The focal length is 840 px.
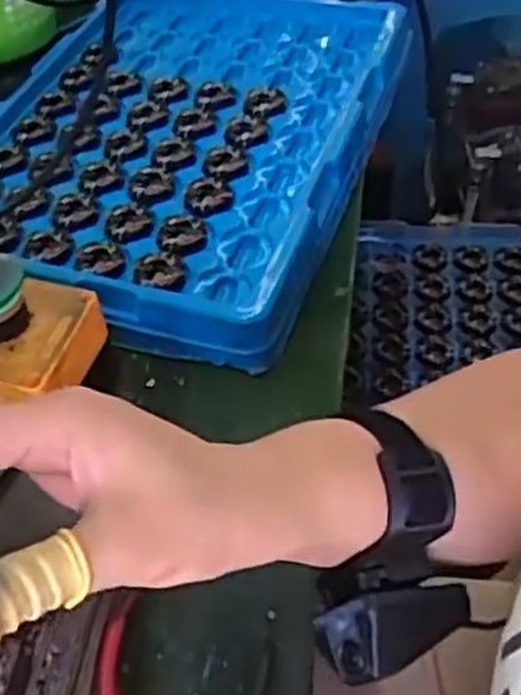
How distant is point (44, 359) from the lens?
0.413 meters

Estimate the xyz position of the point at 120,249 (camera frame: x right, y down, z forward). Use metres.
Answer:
(-0.088, -0.061, 0.516)

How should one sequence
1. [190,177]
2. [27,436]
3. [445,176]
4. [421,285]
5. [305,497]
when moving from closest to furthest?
[27,436] → [305,497] → [190,177] → [421,285] → [445,176]

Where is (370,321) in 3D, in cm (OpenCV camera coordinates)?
(10.0, -2.5, 79.0)

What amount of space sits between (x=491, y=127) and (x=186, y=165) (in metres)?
0.608

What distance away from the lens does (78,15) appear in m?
0.723

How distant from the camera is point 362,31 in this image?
68.7 centimetres

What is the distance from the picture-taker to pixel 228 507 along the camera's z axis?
0.921 ft

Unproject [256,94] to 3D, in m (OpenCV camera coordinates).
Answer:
(-0.003, -0.189, 0.616)

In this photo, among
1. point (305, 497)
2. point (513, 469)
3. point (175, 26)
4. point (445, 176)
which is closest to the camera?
point (305, 497)

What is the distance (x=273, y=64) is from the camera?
65.8 cm

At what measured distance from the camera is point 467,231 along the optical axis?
33.47 inches

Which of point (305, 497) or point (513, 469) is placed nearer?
point (305, 497)

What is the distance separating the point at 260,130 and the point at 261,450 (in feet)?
1.104

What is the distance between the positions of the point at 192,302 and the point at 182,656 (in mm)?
179

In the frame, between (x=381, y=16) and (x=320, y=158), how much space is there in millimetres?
200

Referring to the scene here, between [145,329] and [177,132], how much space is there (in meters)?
0.180

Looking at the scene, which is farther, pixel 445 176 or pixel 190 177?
pixel 445 176

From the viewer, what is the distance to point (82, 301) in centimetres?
44.2

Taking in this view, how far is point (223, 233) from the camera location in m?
0.526

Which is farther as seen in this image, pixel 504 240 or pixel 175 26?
pixel 504 240

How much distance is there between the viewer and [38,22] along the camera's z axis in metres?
0.694

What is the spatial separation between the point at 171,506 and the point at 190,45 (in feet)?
1.652
